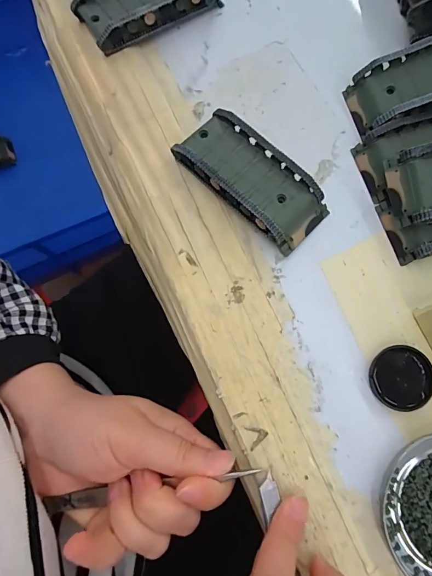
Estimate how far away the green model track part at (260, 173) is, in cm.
23.2
